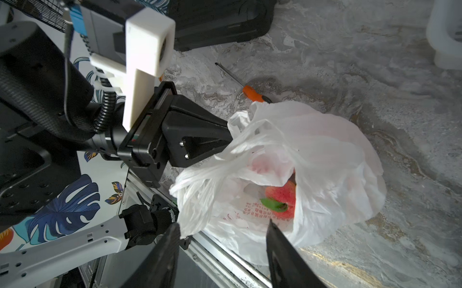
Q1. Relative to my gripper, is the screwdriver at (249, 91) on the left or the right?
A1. Right.

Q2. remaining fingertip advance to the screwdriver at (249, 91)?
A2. 0.34 metres.

